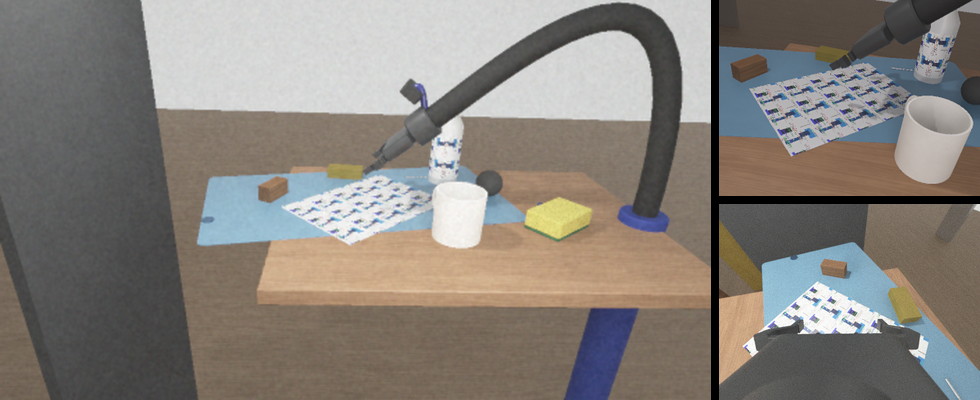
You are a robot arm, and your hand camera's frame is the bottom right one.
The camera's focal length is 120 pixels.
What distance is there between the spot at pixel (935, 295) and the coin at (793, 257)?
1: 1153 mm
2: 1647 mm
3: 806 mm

2

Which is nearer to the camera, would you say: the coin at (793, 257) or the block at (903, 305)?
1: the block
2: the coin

1

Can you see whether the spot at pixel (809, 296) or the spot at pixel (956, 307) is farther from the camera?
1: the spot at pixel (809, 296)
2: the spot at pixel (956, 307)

2

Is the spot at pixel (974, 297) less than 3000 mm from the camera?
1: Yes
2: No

1

